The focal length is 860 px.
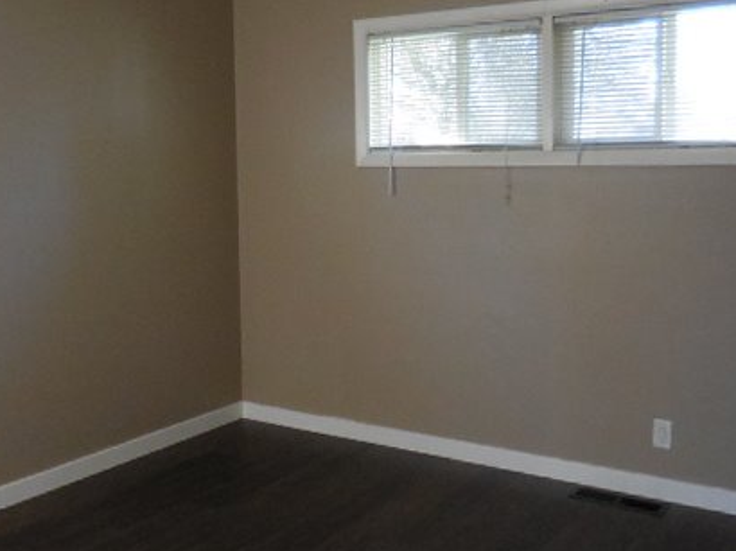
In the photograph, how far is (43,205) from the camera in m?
3.74

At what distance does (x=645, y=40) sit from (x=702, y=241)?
2.79ft

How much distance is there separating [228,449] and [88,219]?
1330 millimetres

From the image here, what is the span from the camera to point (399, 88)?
4.14m

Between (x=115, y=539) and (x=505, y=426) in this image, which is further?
(x=505, y=426)

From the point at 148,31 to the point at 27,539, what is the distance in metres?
2.33

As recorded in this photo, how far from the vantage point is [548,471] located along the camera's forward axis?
12.8ft

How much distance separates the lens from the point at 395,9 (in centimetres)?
406

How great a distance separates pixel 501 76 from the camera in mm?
3836

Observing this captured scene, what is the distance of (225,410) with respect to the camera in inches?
188

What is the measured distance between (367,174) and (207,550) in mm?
1918

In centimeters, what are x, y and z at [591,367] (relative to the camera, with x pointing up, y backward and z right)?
(-40, -376, 97)

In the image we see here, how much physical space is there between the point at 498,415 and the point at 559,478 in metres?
0.39

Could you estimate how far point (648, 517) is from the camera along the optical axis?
3.47 metres

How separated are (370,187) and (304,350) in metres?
0.98

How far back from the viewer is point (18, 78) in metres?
3.58

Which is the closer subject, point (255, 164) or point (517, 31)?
point (517, 31)

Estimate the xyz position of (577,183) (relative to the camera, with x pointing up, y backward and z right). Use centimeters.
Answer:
(40, -368, 90)

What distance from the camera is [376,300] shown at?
14.2 feet

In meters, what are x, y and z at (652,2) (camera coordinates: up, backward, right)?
(1.10, -3.39, 1.15)

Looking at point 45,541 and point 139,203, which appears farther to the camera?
point 139,203
